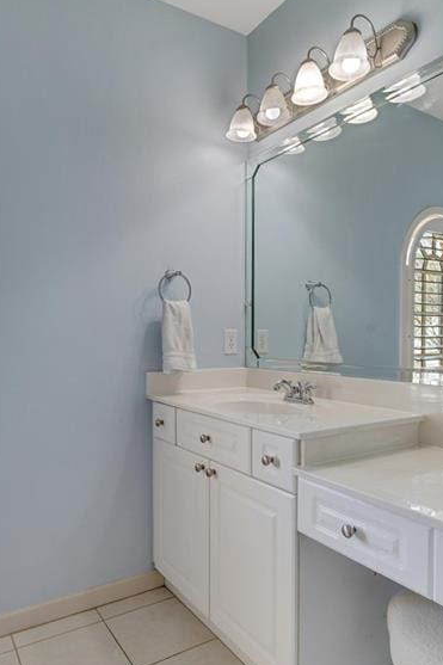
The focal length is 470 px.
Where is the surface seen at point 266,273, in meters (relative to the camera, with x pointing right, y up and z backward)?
(0.22, 0.28, -2.29)

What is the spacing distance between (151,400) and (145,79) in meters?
1.42

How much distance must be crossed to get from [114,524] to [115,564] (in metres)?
0.17

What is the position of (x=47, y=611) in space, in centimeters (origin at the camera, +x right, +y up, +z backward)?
(-70, -111, -184)

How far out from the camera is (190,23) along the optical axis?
2.21 meters

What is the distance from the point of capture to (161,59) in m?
2.13

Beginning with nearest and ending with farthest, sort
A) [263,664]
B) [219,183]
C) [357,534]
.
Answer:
[357,534], [263,664], [219,183]

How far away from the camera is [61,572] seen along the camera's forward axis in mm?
1882

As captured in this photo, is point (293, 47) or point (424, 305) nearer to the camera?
point (424, 305)

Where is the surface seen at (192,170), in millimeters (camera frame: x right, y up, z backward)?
(-137, 762, -2214)

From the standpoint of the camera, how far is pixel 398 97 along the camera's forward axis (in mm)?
1638

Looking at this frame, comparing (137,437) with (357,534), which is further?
(137,437)

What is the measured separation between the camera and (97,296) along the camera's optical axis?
6.44 ft

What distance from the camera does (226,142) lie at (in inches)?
91.5

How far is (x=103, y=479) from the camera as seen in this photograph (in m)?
1.98

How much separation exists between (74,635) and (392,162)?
6.91ft

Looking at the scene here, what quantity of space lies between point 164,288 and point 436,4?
4.60 feet

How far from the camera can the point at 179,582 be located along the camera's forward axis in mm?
1885

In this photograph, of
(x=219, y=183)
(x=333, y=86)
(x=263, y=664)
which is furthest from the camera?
(x=219, y=183)

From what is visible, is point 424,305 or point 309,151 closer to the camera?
point 424,305

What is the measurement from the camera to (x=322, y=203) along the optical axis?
2006mm

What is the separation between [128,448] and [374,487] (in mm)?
1189

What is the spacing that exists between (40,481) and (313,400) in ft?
3.72
